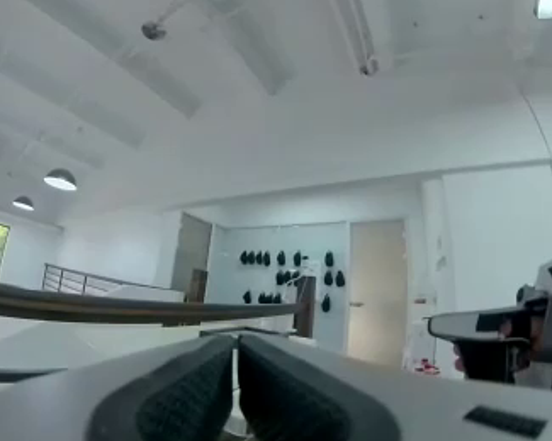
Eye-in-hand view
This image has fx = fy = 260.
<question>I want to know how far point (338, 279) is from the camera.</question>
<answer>408.7 cm</answer>
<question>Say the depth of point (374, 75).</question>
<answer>253.2 cm</answer>
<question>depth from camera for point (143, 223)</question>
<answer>380.7 cm</answer>
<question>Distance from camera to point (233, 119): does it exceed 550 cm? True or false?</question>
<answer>false</answer>
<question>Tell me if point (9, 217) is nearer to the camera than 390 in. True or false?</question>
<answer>true</answer>
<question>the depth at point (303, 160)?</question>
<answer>265.6 cm</answer>
